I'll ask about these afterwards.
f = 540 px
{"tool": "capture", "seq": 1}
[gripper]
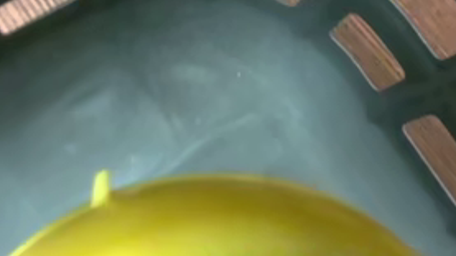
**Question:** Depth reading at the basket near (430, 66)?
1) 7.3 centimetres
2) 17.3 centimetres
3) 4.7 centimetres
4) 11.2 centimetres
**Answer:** 4) 11.2 centimetres

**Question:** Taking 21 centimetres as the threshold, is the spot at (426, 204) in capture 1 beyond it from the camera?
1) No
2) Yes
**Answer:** 1) No

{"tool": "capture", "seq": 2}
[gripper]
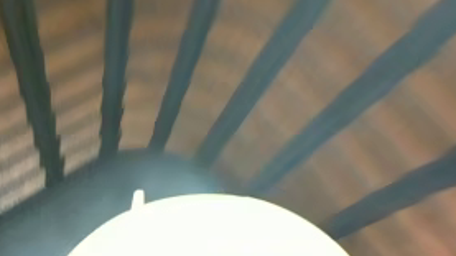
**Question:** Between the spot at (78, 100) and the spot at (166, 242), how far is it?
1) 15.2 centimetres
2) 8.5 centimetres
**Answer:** 1) 15.2 centimetres

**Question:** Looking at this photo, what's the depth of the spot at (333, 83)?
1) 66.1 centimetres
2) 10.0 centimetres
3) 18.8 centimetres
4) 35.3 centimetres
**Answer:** 3) 18.8 centimetres

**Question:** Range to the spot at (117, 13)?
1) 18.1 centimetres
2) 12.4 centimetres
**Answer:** 1) 18.1 centimetres

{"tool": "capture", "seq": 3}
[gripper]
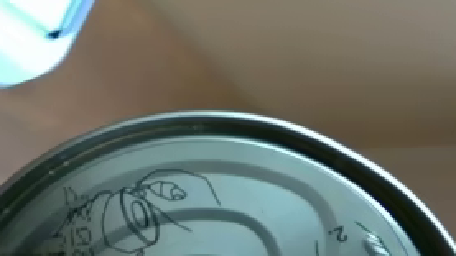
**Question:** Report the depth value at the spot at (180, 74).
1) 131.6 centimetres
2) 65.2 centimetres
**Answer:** 2) 65.2 centimetres

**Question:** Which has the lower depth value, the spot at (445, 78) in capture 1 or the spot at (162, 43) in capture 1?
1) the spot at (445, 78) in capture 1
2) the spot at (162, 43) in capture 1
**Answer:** 1) the spot at (445, 78) in capture 1

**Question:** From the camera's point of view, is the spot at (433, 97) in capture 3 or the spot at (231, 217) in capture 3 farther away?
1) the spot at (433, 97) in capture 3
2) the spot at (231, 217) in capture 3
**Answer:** 1) the spot at (433, 97) in capture 3

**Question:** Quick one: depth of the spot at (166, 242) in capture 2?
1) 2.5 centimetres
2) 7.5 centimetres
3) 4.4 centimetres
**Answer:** 2) 7.5 centimetres

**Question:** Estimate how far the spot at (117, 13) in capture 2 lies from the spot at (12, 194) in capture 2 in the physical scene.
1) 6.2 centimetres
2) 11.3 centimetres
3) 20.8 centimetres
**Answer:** 2) 11.3 centimetres

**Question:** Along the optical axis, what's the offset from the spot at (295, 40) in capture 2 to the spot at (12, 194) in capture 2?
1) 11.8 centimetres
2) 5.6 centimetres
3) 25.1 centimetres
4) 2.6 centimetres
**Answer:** 2) 5.6 centimetres

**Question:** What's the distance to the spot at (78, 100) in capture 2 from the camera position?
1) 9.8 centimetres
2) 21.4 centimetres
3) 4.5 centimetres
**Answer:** 2) 21.4 centimetres

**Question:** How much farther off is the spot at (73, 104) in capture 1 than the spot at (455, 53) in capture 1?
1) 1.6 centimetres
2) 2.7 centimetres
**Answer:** 2) 2.7 centimetres

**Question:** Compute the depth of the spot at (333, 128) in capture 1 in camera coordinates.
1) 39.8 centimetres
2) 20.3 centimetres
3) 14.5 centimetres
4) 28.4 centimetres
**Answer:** 3) 14.5 centimetres

